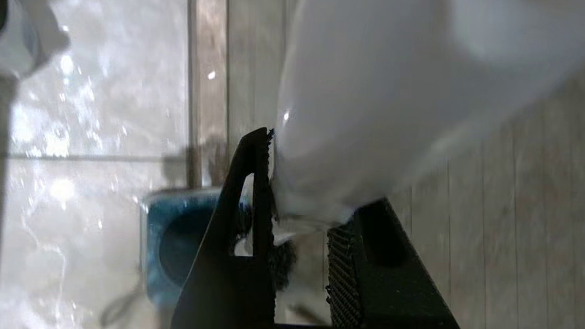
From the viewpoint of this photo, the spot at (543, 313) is 733 mm away.
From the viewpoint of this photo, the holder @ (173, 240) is 343 mm away.
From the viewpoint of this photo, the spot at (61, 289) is 449 mm away.
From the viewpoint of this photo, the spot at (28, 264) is 435 mm away.
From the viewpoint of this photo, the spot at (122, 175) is 485 mm away.
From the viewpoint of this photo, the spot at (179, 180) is 513 mm away.
